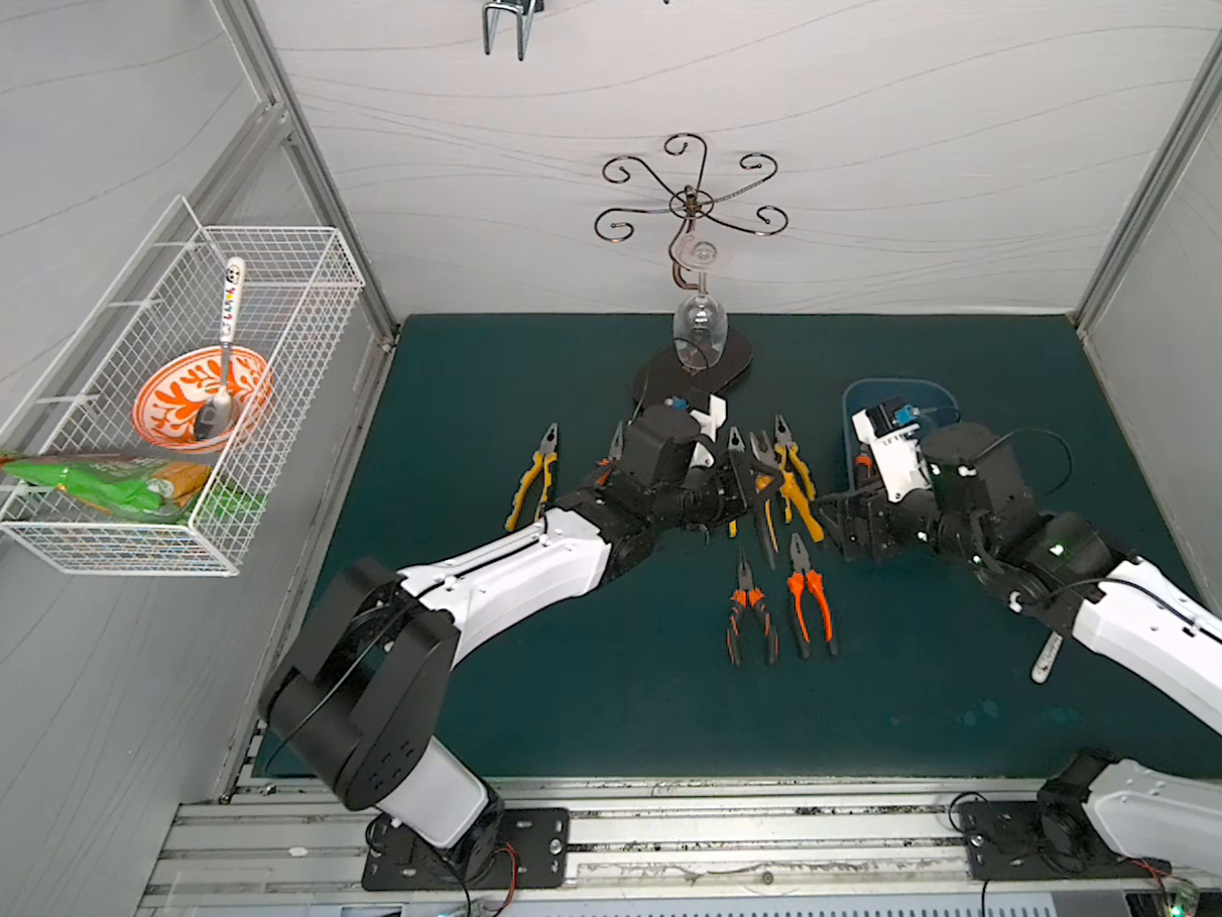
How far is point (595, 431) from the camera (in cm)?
108.0
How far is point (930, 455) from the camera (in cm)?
60.1
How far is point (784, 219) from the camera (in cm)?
89.7
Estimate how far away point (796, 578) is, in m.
0.925
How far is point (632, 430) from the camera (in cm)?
67.9
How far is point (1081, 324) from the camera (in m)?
1.268
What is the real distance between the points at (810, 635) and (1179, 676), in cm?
45.8
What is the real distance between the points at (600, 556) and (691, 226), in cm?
49.5
